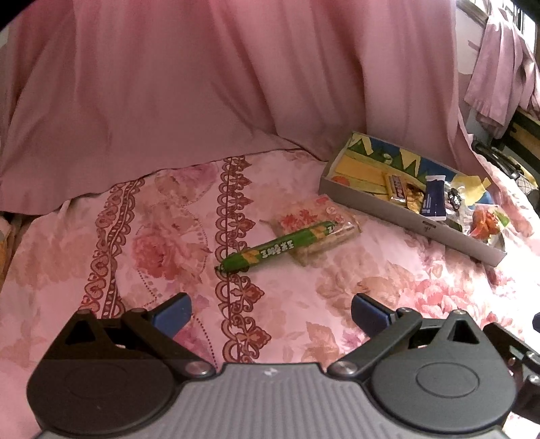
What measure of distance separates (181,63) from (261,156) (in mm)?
267

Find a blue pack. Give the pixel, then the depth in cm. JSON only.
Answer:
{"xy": [435, 197], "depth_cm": 35.8}

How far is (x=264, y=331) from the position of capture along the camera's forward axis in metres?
0.231

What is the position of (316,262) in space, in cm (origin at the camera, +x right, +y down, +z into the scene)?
(5.4, 3.3, 29.6)

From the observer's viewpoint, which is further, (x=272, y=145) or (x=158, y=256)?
(x=272, y=145)

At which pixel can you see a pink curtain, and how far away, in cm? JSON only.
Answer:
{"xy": [203, 84], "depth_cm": 44.8}

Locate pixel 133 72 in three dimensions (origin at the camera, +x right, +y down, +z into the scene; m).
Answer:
(-0.272, -0.320, 0.359)

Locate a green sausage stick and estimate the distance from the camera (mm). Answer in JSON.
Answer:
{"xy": [273, 248], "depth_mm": 275}

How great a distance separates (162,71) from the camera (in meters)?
0.392

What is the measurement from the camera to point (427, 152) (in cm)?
52.3

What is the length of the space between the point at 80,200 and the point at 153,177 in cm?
13.2

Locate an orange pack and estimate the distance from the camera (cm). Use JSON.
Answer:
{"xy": [486, 221], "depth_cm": 31.8}

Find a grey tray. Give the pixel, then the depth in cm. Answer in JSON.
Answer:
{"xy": [398, 215], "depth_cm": 34.7}

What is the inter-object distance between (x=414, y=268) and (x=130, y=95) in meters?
0.584

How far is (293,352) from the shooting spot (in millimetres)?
217

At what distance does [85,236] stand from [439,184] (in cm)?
58.7

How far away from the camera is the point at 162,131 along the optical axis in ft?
1.439

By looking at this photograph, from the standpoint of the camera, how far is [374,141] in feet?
1.705

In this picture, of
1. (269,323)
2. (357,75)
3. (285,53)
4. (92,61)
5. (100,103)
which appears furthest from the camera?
(357,75)

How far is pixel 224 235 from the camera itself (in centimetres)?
31.2

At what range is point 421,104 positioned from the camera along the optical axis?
1.526 ft

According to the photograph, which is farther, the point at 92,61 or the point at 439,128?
the point at 439,128
